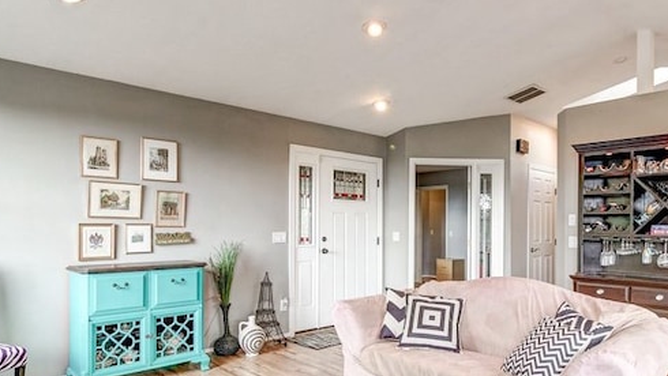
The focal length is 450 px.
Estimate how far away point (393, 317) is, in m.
3.127
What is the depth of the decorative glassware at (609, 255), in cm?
405.5
